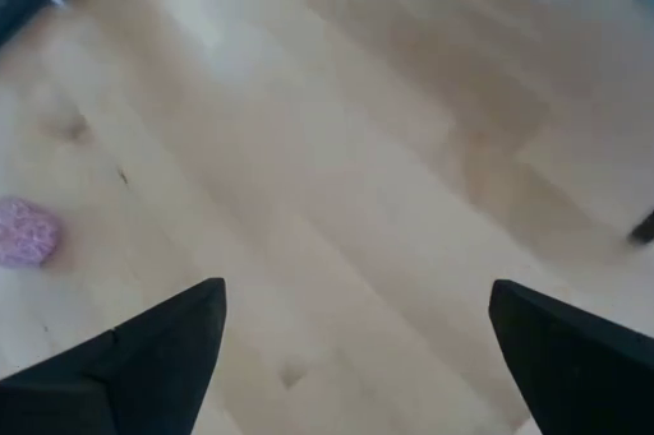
In gripper-forward terms, how far away is the purple squat holder at x=17, y=228 from the tips?
~24.0 centimetres
To get my fingers lined up with the purple squat holder at x=17, y=228, which way and how far do I move sideways?
left 27.9 centimetres
